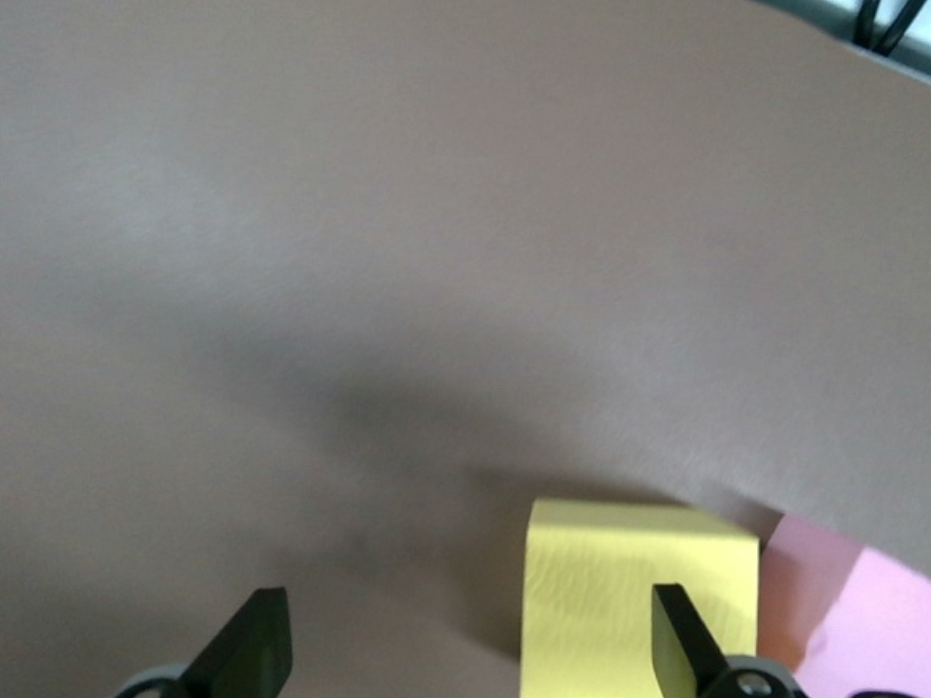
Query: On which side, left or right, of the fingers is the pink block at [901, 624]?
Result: I'm going with right.
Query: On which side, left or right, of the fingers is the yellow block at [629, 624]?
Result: I'm going with right.
